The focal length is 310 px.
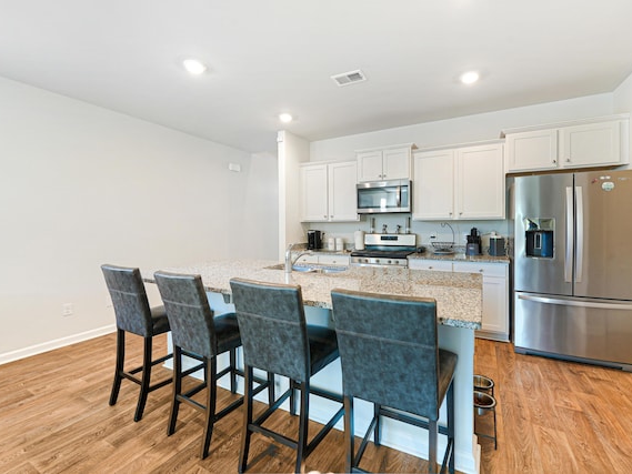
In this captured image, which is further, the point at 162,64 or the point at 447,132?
the point at 447,132

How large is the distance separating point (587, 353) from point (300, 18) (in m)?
3.66

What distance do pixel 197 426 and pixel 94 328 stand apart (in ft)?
8.03

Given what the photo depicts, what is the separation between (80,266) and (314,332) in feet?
10.3

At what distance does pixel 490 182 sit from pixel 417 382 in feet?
10.00

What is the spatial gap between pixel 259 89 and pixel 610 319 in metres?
3.91

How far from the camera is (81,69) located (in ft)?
9.15

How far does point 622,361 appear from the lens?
8.52ft

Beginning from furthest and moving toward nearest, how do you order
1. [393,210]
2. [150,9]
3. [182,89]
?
[393,210] → [182,89] → [150,9]

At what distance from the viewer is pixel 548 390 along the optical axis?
232 centimetres

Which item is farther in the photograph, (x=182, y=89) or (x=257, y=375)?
(x=182, y=89)

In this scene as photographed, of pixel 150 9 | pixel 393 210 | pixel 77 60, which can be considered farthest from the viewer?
pixel 393 210

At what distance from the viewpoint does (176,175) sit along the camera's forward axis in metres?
4.51

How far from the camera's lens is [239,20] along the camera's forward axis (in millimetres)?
2115

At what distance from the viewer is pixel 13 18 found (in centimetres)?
213

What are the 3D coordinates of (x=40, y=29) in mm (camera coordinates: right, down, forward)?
(-1920, -1452, 2241)

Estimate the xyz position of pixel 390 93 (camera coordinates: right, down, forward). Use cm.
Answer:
(78, -150, 321)

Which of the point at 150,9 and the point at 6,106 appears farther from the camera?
the point at 6,106

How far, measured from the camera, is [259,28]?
2192 mm

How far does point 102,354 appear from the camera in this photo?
318cm

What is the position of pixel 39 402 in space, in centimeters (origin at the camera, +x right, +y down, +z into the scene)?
(-202, 121, 235)

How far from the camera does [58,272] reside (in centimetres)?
337

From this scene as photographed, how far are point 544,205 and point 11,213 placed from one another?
16.6 feet
